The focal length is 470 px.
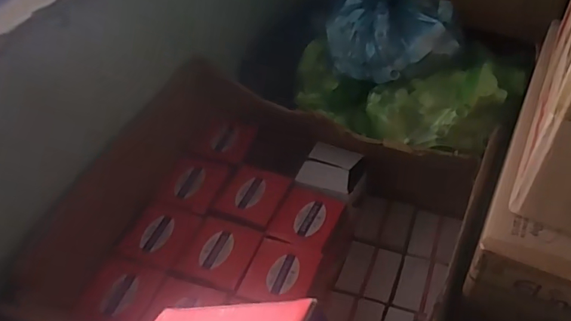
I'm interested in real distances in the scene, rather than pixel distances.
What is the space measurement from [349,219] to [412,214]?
0.637ft

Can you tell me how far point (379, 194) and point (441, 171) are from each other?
15.5 centimetres

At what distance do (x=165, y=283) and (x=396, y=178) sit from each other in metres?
0.553

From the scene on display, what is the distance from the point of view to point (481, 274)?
0.563m

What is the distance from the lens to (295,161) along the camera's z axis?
3.496ft

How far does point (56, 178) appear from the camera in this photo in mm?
796

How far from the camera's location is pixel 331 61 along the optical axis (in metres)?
0.941

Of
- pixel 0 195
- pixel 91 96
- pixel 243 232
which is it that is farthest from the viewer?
pixel 243 232

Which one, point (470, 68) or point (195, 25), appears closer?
point (470, 68)

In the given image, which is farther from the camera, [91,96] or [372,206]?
[372,206]

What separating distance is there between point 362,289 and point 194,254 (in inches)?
13.79

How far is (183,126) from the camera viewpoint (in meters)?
1.002

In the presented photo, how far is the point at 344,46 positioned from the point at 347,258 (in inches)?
17.75

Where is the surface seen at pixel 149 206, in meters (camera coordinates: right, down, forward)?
(-0.253, 0.090, 0.957)

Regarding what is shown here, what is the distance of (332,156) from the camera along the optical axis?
98.8 cm

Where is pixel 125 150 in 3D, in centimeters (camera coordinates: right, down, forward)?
(-27.9, -1.7, 90.8)

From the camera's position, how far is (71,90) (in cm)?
79.2

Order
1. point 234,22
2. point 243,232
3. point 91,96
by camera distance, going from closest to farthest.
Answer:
point 91,96 → point 243,232 → point 234,22

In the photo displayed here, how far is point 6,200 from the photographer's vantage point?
73.7cm

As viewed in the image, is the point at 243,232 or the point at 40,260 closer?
the point at 40,260

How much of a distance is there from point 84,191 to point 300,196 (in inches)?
14.74

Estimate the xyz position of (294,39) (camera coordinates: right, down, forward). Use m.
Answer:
(0.029, -0.282, 1.124)

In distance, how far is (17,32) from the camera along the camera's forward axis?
2.326ft
